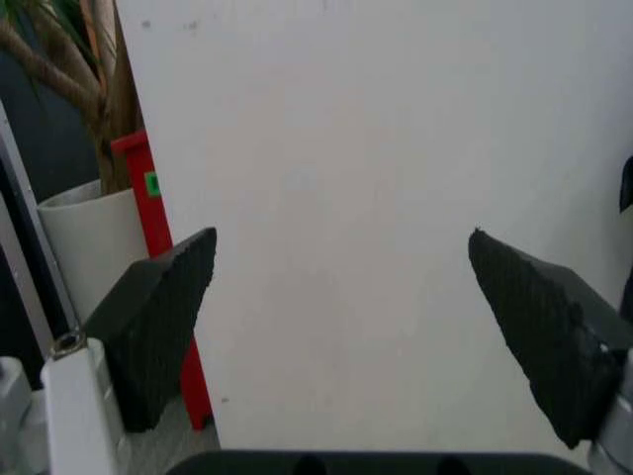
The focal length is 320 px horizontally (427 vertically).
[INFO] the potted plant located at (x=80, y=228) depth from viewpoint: 76.5 cm
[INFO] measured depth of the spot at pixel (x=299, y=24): 43.9 cm
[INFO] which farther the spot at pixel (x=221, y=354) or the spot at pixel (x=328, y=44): the spot at pixel (x=221, y=354)
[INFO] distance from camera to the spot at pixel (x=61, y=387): 6.3 cm
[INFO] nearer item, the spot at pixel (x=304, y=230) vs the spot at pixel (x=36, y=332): the spot at pixel (x=304, y=230)
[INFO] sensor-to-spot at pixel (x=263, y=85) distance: 46.6 cm
